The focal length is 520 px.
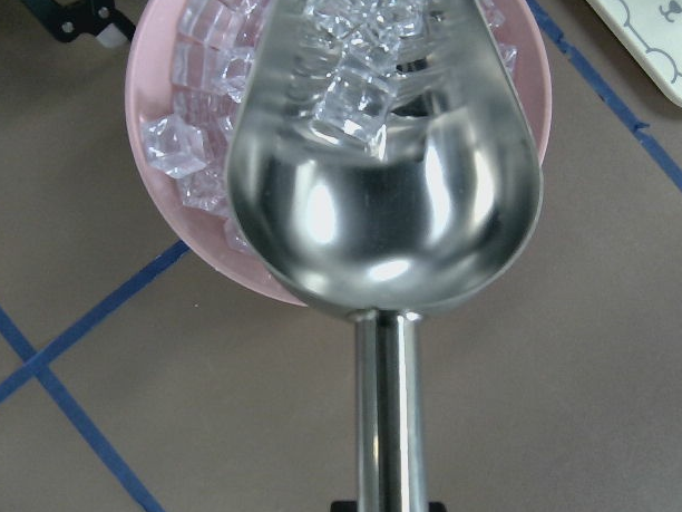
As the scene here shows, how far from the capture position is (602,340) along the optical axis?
0.334 m

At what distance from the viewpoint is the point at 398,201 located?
149 mm

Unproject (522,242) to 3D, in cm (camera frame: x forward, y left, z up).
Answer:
(14.5, -5.1, 0.4)

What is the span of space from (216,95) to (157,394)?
18.5 centimetres

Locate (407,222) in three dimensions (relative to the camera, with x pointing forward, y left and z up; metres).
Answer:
(0.146, -0.019, 0.010)

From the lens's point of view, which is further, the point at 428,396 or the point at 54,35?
the point at 428,396

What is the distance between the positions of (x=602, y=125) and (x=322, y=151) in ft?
0.877

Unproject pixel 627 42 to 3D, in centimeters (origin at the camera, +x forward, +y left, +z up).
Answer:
(34.0, -19.1, 14.2)

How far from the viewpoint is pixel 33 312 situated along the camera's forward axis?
0.323 metres

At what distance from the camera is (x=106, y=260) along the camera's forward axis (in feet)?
1.072

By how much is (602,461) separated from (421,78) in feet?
0.945

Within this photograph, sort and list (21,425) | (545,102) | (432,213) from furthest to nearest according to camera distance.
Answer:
(21,425), (545,102), (432,213)

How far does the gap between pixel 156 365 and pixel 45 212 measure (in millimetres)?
120

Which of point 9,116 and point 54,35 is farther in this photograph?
point 9,116

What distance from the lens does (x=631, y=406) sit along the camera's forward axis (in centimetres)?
33.2

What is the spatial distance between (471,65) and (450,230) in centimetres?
5.8

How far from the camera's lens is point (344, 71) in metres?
0.163

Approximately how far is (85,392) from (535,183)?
29.4cm

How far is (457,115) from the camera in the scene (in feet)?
0.520

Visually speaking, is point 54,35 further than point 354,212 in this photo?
Yes

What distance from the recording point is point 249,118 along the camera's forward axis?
0.510 ft

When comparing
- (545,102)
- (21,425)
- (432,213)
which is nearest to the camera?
(432,213)

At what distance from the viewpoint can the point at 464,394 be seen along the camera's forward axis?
32.9cm
